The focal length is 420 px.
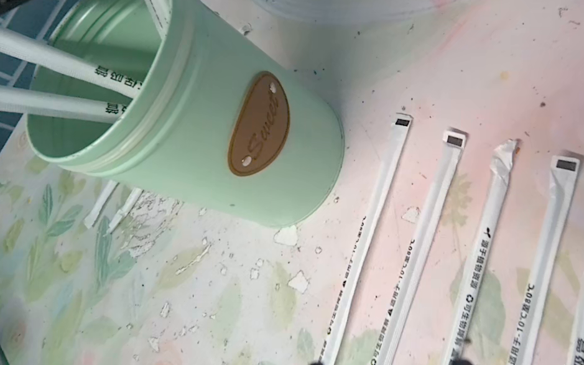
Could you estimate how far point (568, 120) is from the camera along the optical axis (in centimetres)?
22.4

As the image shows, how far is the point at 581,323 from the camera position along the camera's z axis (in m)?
0.20

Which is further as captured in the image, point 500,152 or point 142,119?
point 500,152

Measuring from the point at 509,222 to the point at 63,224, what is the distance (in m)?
0.46

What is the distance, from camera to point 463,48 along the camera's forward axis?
276 mm

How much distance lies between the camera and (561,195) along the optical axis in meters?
0.22

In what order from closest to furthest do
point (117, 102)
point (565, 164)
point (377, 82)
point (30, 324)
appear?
point (565, 164)
point (117, 102)
point (377, 82)
point (30, 324)

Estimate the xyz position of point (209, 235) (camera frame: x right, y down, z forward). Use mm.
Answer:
(-63, 39, 377)

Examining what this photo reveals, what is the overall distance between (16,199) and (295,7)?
0.41 metres

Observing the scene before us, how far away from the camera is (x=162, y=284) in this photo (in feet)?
1.30

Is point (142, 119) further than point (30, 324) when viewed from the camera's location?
No

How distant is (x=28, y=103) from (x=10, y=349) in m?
0.35

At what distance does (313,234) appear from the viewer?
0.32 metres

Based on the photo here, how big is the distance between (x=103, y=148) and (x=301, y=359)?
17.8 cm

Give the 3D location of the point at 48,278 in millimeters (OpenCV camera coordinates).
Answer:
(-238, 86, 498)

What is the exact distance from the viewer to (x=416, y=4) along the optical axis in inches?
12.18

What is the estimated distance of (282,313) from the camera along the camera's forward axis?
0.31m

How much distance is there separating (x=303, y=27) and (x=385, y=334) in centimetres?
25.1

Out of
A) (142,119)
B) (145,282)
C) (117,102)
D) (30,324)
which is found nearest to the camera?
(142,119)

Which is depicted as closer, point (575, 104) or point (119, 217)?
point (575, 104)

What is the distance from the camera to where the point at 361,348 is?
0.892 feet

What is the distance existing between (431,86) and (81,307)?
0.37m

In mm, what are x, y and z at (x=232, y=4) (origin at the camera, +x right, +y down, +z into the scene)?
(-58, -176, 447)
